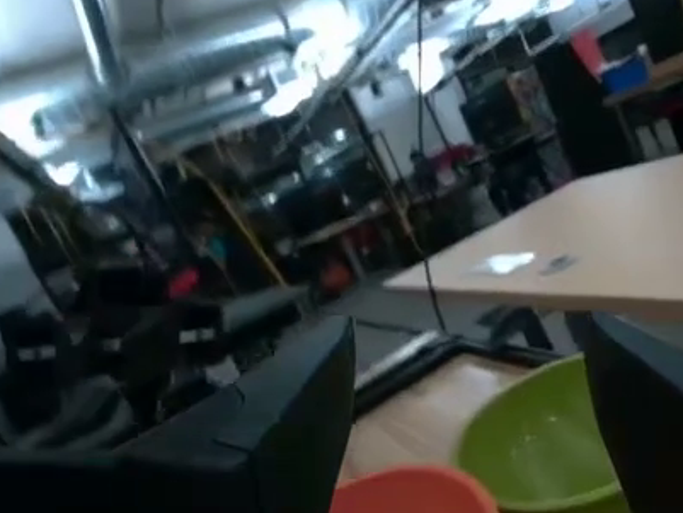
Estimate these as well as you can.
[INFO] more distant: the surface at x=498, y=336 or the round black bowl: round black bowl not found
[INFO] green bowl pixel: x=549, y=435
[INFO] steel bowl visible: no
